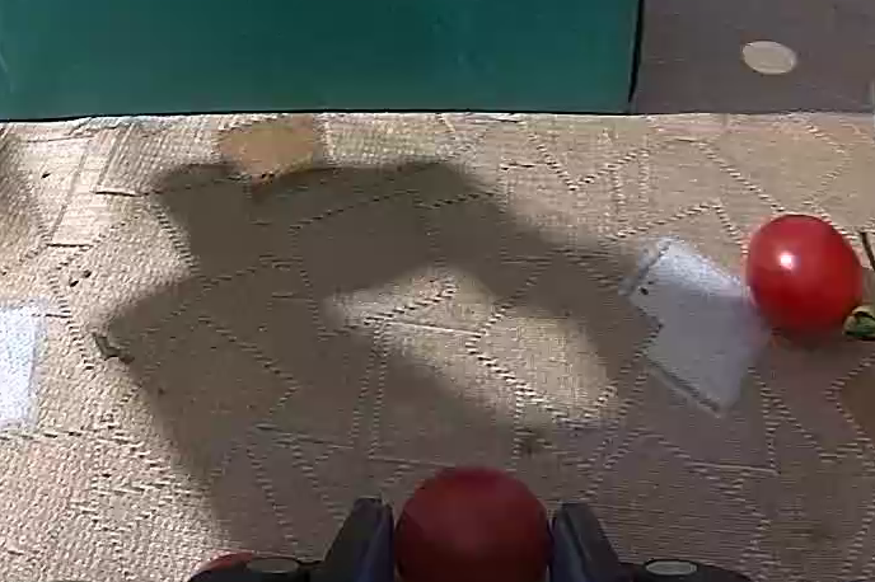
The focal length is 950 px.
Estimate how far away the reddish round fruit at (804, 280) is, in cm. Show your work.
Real span ≈ 2.6 cm
Opposite edges: (804, 215), (804, 334)
Span in pixels = 334 − 215 = 119 px
Distance = focal length × real span ÷ span in pixels = 950 × 2.6 ÷ 119 = 20.8 cm
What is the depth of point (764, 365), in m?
0.202
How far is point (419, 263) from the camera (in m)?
0.223
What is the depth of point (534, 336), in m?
0.209
